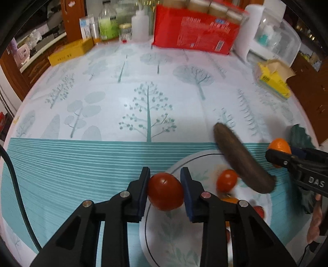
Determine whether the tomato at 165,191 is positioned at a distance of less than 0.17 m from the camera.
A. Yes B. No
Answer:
A
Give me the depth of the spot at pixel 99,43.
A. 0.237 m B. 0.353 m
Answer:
B
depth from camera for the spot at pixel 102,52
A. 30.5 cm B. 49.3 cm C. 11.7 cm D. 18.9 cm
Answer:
A
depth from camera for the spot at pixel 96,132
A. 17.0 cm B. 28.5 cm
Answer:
A
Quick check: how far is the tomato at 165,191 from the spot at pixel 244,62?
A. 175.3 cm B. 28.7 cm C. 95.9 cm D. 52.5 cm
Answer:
D
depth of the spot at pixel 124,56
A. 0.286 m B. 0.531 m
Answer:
A
